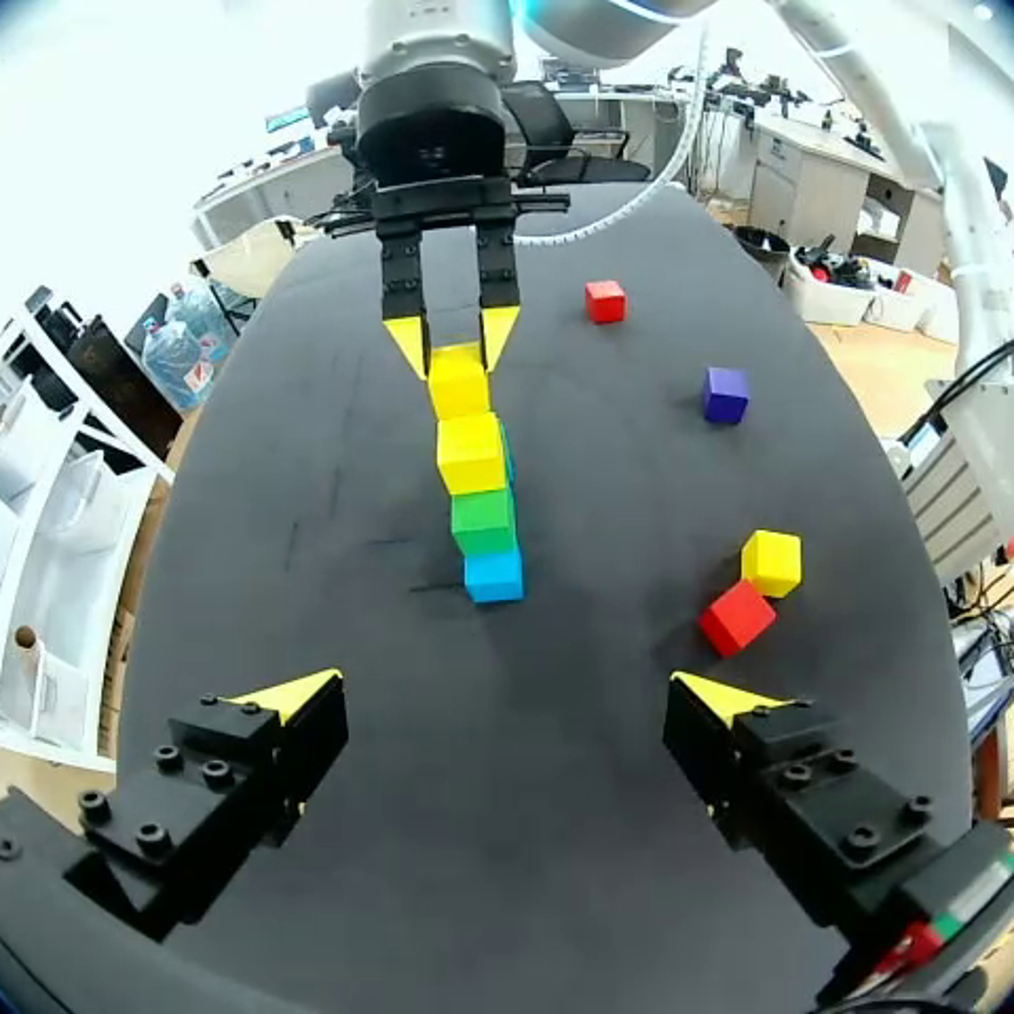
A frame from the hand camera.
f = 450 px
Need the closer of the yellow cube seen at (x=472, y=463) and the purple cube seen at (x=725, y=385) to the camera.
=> The nearer one is the yellow cube.
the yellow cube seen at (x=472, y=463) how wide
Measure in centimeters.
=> roughly 3.3 centimeters
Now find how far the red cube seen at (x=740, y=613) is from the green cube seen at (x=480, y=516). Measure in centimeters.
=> Around 15.2 centimeters.
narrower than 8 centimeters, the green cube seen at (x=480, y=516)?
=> yes
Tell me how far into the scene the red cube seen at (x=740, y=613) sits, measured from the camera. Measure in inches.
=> The depth is 8.4 inches.
